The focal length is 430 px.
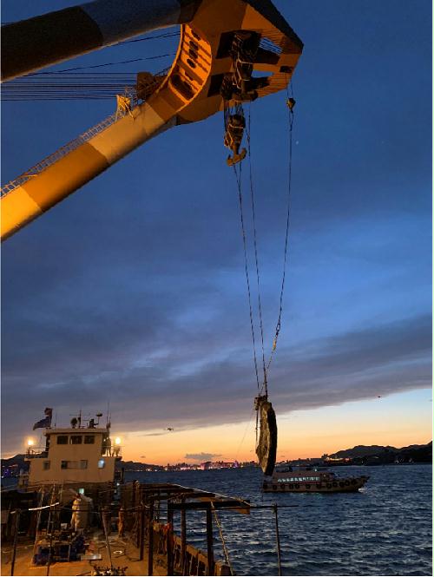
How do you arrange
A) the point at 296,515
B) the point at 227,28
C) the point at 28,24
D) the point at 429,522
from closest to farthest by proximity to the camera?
the point at 28,24, the point at 227,28, the point at 429,522, the point at 296,515

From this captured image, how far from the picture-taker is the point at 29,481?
36688 millimetres

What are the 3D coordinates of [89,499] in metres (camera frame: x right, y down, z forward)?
(-8.18, 13.57, 27.66)

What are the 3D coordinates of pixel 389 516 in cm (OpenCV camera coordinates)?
(2426, 3214, 6053)

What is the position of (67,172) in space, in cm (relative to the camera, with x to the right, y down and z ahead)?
(-531, -412, 1523)

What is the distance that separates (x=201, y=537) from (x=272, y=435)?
43916 millimetres

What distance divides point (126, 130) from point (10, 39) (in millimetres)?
10256

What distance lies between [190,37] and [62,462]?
3484 cm

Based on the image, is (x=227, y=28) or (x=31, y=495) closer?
(x=227, y=28)

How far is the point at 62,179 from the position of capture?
15086mm

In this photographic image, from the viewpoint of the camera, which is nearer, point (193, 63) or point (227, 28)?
point (227, 28)

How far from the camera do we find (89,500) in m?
27.5

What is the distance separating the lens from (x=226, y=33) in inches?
509

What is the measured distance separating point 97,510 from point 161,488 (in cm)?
1116

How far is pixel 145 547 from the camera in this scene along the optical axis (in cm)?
2402

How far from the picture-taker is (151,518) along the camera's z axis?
20.6 meters

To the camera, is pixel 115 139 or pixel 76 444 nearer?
pixel 115 139

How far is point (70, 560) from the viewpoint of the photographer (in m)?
19.7

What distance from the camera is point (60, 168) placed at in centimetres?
1510

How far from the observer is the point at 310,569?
3294cm

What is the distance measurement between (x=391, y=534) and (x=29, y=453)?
128 feet

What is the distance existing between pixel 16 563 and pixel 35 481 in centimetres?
1725

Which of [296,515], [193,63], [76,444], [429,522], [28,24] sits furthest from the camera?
[296,515]
